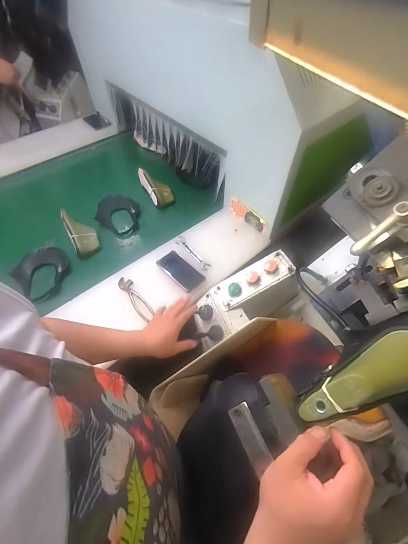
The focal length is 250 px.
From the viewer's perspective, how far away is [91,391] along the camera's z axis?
290 mm

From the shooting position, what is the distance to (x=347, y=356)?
344 mm

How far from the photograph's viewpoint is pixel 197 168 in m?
1.034

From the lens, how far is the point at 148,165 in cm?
128.2

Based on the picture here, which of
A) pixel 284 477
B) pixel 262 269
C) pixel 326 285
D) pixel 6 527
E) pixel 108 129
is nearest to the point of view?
pixel 6 527

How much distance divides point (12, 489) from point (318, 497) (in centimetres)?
26.9

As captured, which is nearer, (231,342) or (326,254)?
(231,342)

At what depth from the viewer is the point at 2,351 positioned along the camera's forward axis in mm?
225

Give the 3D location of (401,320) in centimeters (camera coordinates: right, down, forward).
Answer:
(25.4, 6.3, 32.6)

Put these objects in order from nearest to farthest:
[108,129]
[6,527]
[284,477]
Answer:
[6,527], [284,477], [108,129]

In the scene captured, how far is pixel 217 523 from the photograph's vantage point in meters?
0.366

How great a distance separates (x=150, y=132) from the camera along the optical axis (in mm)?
1147

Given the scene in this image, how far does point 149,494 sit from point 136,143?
4.791ft

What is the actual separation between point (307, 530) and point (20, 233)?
4.317 feet

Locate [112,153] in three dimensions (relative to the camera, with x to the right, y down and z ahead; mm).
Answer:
(-488, -632, 1355)

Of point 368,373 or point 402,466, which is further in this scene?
point 402,466

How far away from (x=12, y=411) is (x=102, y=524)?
0.393ft

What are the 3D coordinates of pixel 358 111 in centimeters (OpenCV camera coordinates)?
(41.4, -43.0, 67.7)

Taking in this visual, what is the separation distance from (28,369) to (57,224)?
3.492 feet

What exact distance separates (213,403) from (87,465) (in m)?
0.199

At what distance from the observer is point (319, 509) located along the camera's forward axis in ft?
0.809

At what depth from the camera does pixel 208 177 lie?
1.050m

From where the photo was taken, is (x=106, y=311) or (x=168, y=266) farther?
(x=168, y=266)
